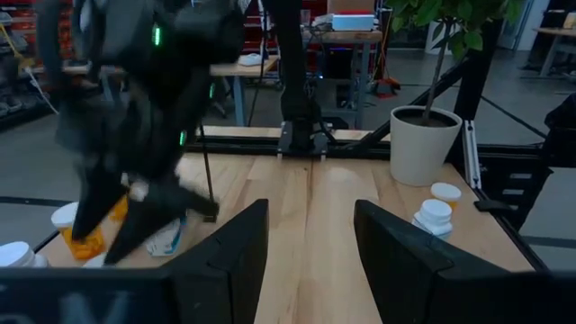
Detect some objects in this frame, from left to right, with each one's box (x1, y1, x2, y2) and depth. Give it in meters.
- white pill bottle: [0, 241, 50, 268]; 0.285 m
- wooden workbench: [40, 127, 532, 324]; 0.422 m
- wooden workbench: [302, 30, 382, 43]; 2.242 m
- green potted plant: [386, 0, 524, 186]; 0.548 m
- white plant pot: [391, 106, 463, 186]; 0.571 m
- white pill bottle: [412, 199, 453, 240]; 0.404 m
- orange pill bottle: [430, 183, 462, 212]; 0.473 m
- wooden workbench: [534, 28, 576, 77]; 4.688 m

